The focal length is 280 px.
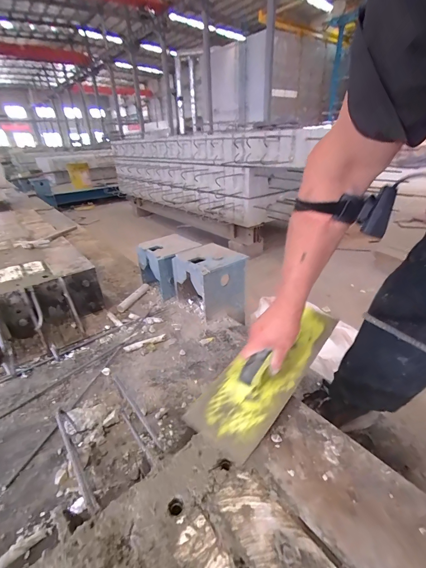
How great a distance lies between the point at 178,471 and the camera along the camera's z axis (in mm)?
381

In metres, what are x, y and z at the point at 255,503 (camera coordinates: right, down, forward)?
(0.053, 0.272, 0.346)

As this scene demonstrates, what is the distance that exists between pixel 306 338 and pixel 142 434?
1.408ft

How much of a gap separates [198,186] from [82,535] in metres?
2.207

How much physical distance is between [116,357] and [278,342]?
61.0 cm

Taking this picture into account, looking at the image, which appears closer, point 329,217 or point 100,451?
point 329,217

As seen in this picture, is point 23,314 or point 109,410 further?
point 23,314

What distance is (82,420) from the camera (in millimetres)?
658

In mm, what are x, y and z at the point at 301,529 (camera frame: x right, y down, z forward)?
(102, 282, 320)

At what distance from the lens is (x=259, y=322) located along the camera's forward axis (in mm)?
468

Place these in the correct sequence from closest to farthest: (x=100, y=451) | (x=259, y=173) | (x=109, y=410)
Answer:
(x=100, y=451) < (x=109, y=410) < (x=259, y=173)

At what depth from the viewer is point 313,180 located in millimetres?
358

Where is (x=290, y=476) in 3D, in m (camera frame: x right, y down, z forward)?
(0.103, 0.258, 0.372)

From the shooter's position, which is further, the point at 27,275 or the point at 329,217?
the point at 27,275

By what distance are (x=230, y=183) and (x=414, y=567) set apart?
2072 millimetres

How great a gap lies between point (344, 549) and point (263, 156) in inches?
68.43

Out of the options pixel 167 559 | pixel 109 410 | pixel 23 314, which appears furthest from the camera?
pixel 23 314

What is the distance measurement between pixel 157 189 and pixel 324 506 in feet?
9.236

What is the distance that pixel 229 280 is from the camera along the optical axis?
3.412 ft

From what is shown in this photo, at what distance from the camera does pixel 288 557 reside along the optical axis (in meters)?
0.293

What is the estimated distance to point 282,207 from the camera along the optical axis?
2232 millimetres

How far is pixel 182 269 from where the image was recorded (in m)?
1.043

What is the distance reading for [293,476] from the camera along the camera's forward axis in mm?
372
